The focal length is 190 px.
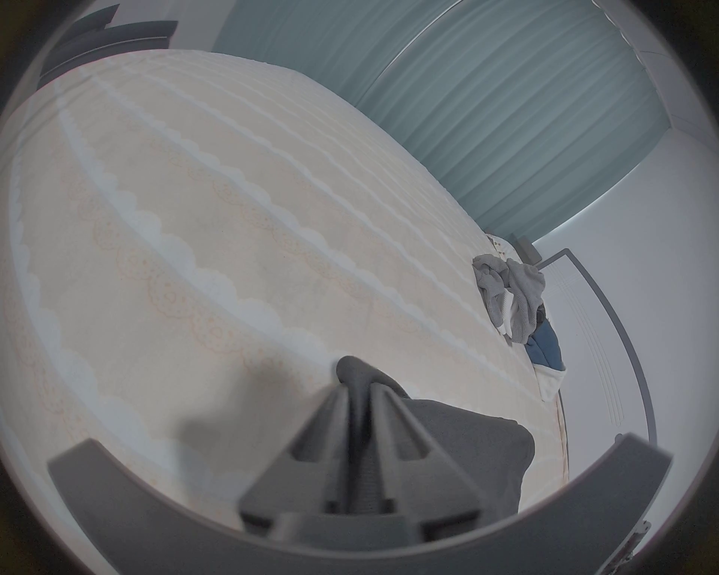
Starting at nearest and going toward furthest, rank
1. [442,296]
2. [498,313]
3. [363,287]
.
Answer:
[363,287] → [442,296] → [498,313]

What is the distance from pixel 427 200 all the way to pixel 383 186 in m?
0.21

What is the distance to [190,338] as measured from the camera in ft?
0.23

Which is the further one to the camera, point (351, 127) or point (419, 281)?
point (351, 127)

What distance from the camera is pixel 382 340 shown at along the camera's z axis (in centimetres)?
13.8

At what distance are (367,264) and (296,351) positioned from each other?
0.320 feet

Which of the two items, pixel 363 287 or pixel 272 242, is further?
pixel 363 287

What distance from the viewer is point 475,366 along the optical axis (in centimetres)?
20.3

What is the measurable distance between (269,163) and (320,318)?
0.511 ft

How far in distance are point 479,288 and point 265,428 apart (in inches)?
16.24

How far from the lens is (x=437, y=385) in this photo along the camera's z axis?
14.8 centimetres

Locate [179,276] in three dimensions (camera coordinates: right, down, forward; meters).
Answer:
(-0.090, -0.006, 0.077)

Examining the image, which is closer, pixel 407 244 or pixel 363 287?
pixel 363 287

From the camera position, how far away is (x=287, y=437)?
0.245 ft

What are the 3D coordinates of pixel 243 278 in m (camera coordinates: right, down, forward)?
(-0.064, -0.005, 0.099)

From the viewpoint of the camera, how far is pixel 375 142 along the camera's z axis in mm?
477

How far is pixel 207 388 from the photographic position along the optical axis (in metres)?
0.07

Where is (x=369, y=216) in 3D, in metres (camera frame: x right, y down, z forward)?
(0.013, -0.082, 0.215)

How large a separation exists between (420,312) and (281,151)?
0.746 feet

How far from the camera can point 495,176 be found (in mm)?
1051

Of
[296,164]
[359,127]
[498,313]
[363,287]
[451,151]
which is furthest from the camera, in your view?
[451,151]

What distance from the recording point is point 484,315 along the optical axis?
0.30 metres

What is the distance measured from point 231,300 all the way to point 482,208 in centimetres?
162.6
